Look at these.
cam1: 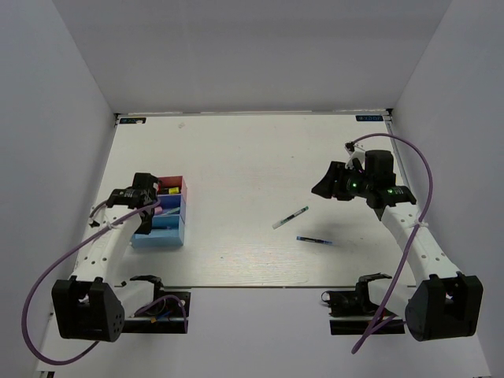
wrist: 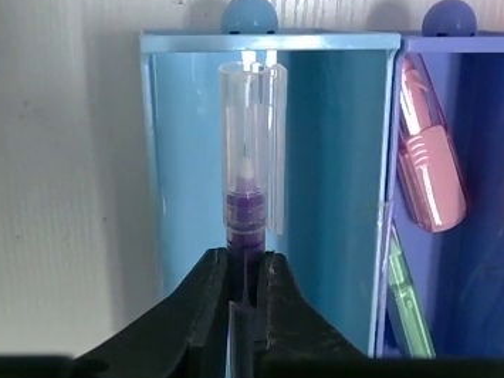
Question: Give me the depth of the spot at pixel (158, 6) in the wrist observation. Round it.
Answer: 0.21 m.

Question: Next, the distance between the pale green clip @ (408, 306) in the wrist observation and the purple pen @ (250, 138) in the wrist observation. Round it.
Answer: 0.15 m.

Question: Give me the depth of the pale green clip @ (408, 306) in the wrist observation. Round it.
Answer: 0.25 m.

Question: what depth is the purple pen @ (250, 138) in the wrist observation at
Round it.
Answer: 0.13 m.

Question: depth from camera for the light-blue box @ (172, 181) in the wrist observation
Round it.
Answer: 0.23 m.

